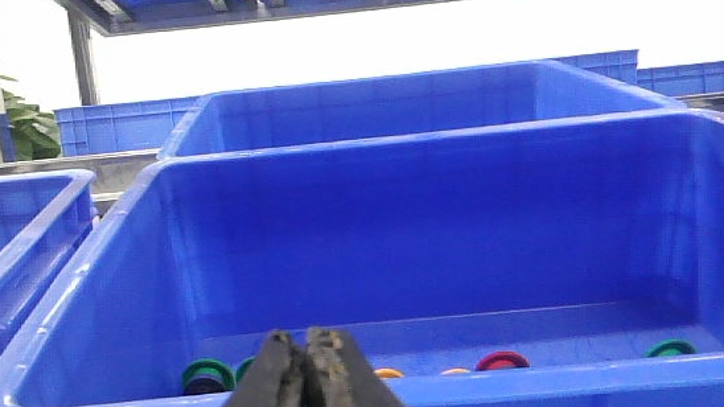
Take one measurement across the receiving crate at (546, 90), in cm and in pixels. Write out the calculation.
True size ≈ 42.9 cm
Opposite edges: (176, 127), (619, 82)
Apparent size = sqrt((619 - 176)^2 + (127 - 82)^2) = 445 px
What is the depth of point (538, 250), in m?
0.527
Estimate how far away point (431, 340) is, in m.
0.520
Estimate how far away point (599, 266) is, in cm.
53.3
